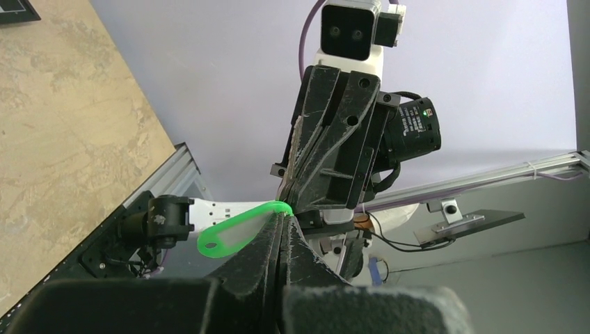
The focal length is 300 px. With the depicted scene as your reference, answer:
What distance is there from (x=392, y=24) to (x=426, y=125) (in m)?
0.106

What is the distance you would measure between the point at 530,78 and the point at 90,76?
912mm

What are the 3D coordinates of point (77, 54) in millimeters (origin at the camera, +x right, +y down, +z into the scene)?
(-424, -220, 564)

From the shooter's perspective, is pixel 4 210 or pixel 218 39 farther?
pixel 218 39

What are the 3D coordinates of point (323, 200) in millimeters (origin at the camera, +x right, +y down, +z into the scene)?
(16, 22, 209)

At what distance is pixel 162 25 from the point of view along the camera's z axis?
0.668 metres

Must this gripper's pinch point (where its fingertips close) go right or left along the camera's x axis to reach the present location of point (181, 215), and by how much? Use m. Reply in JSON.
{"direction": "left", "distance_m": 0.195}

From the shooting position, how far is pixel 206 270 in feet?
2.540

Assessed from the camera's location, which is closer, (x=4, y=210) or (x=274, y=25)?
(x=4, y=210)

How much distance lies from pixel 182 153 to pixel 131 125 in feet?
0.539

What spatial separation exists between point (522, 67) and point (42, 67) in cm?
92.0

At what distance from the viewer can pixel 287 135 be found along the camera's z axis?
76.8cm

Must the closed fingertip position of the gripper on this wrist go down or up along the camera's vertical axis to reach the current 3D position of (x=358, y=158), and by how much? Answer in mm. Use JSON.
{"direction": "up", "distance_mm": 33}

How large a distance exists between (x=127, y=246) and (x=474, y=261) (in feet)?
10.939

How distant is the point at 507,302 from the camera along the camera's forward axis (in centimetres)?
263.5

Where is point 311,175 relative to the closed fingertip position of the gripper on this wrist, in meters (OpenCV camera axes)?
(0.015, -0.021, 0.025)

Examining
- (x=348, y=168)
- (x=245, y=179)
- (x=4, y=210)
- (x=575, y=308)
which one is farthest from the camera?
(x=575, y=308)

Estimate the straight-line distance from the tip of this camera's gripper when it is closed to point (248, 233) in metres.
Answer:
0.021

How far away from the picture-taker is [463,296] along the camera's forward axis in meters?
2.790

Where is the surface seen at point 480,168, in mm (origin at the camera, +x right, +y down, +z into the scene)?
(449, -4, 738)

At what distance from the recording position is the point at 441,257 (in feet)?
9.886

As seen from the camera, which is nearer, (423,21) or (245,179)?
(423,21)

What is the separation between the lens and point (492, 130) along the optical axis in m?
0.695

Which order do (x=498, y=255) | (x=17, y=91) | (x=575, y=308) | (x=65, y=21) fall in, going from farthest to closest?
1. (x=498, y=255)
2. (x=575, y=308)
3. (x=65, y=21)
4. (x=17, y=91)

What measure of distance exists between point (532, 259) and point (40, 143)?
3.706 metres

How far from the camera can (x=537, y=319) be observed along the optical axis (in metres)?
2.464

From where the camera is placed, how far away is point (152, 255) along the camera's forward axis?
1.997ft
